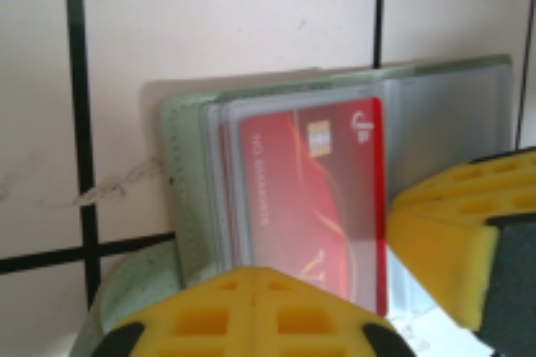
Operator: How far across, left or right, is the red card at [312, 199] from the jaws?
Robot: Maybe 0.8 in to the right.
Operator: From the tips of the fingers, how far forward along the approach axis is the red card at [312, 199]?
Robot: 1.2 in forward.
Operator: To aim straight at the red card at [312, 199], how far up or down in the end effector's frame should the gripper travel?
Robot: Target offset 0.3 in up.
